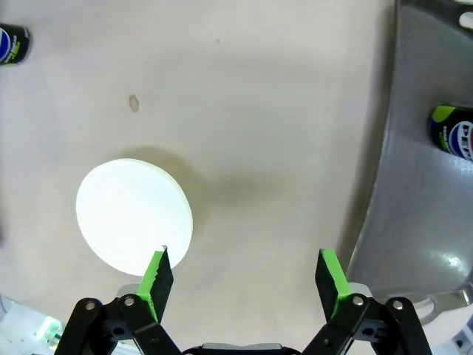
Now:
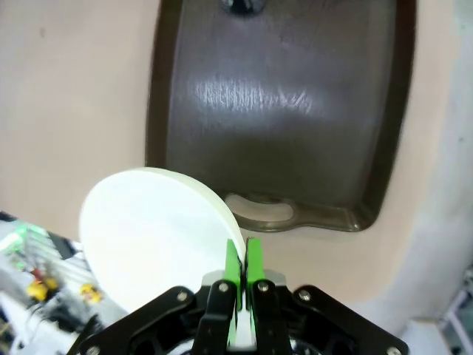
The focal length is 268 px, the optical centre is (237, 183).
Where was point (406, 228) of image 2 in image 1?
out of view
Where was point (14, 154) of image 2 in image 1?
[84, 269]
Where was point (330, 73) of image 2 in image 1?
out of view
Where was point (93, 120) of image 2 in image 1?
[251, 248]
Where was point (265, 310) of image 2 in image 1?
on the gripper
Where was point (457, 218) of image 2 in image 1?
hidden
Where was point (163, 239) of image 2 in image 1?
out of view
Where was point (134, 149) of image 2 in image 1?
[308, 278]
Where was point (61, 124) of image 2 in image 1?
[189, 248]
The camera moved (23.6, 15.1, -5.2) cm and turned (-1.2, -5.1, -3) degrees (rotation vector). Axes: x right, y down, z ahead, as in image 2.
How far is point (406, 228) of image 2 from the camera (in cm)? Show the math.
Same point in image 1: out of view, so can't triangulate
Depth by eye ~ 31.3 cm
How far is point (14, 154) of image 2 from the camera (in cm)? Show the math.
Same point in image 1: (84, 269)
Lens distortion: too large to triangulate
Depth by eye ~ 37.4 cm
